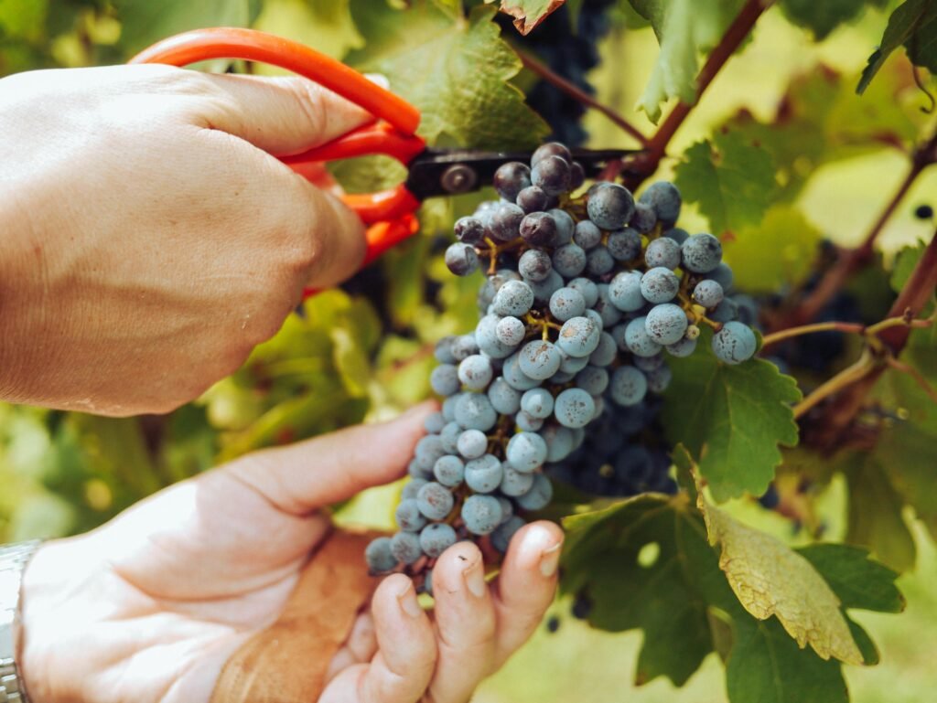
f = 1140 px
Range to the scissor blade at (483, 167)? I need it in centimeters. 39.0cm
what is distance of the spot at pixel (237, 167) to the camera
I need it in centimeters. 35.2cm
How far from the camera would you say the grape leaf at (780, 585) is? I need it in centimeters. 35.7cm
Between the bunch of grapes at (556, 356) and the spot at pixel (657, 591), which is at greater depth? The spot at pixel (657, 591)
Guess how far the orange-handled scissors is from the lens. I need it in centimeters. 38.6cm
